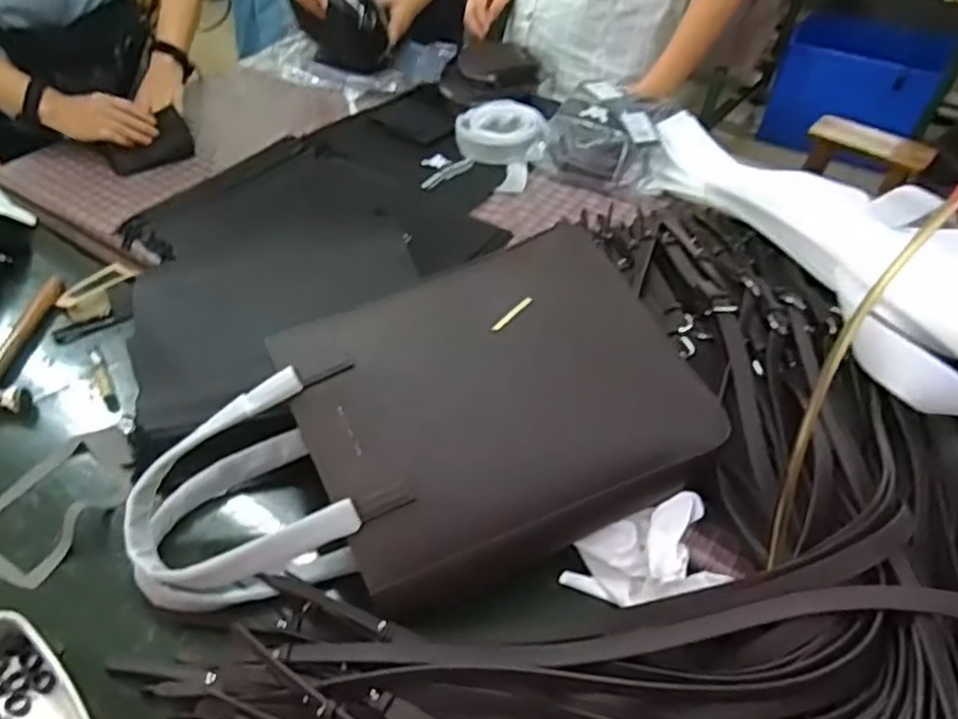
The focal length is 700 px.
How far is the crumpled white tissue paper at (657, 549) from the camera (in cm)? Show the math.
Edges: (560, 575), (702, 516)
Real size ≈ 15.0 cm
Apparent size = sqrt((702 - 560)^2 + (575 - 516)^2) = 154 px
Depth = focal length * real size / apparent size = 700 * 15.0 / 154 = 68.2 cm
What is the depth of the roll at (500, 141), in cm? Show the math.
Edges: (506, 99), (506, 194)
Real size ≈ 15.6 cm
Apparent size = 194 - 99 = 95 px
Depth = focal length * real size / apparent size = 700 * 15.6 / 95 = 114.9 cm
